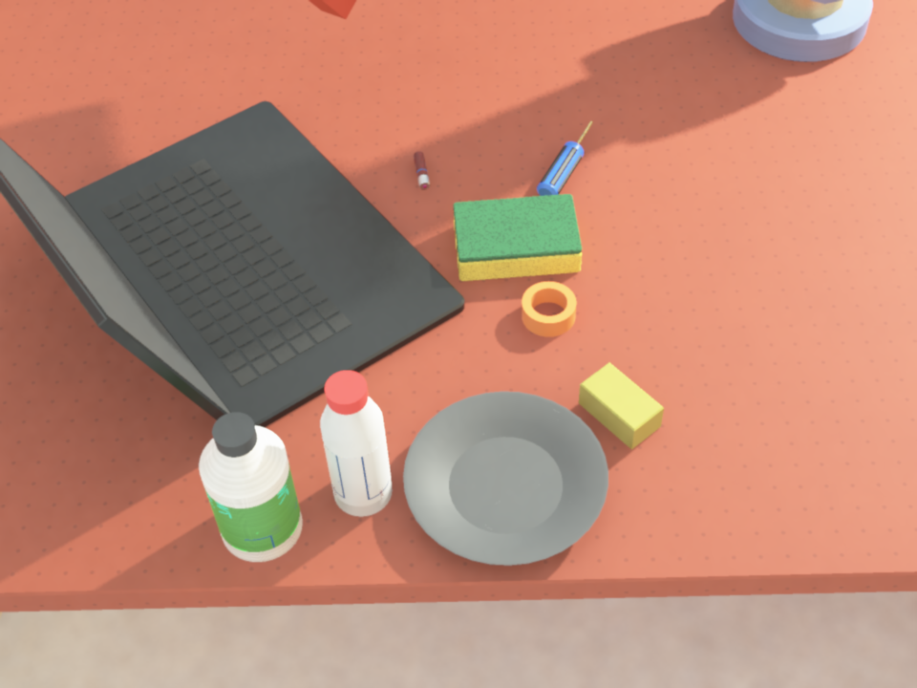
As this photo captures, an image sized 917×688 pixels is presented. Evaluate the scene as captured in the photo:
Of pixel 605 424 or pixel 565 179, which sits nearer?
pixel 605 424

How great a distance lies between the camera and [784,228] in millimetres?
1184

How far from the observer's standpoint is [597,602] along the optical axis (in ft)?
5.34

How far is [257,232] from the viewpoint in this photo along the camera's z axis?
46.58 inches

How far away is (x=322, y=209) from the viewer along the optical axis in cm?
120.0

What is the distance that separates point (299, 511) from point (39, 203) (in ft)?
1.06

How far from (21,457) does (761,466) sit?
603mm

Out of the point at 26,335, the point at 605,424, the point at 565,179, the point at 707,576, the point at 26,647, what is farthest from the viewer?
the point at 26,647

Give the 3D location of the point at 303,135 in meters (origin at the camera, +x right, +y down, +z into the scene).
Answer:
(-0.154, -0.207, 1.267)

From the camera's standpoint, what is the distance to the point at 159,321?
111.5 centimetres

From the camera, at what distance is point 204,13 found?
4.627 feet

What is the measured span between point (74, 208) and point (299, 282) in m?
0.24

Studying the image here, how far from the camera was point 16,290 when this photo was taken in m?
1.17

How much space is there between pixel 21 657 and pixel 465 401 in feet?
2.81

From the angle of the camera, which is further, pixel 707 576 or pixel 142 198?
pixel 142 198

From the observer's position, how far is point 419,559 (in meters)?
0.98

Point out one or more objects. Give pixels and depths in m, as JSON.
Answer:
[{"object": "screwdriver", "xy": [562, 167], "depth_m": 1.212}]

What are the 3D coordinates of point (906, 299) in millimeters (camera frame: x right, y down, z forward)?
(395, -39, 1127)
